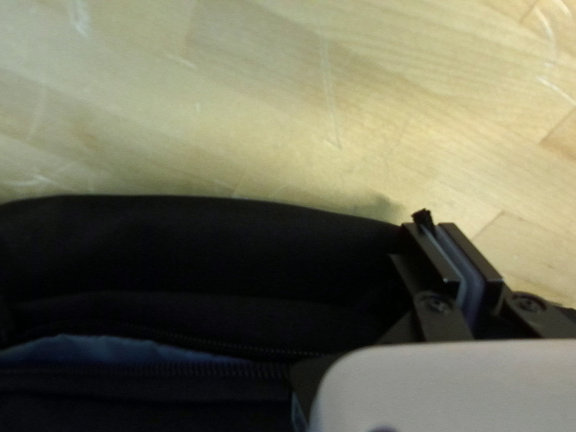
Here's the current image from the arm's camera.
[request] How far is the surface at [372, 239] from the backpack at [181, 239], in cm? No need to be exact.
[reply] 7 cm
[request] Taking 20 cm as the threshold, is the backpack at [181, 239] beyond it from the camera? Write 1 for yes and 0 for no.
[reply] 0
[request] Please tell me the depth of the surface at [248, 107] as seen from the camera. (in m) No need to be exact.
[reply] 0.15 m
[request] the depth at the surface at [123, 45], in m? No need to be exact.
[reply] 0.14 m
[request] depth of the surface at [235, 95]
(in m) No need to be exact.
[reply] 0.15 m
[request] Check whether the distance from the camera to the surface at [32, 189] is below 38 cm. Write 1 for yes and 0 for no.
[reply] 1
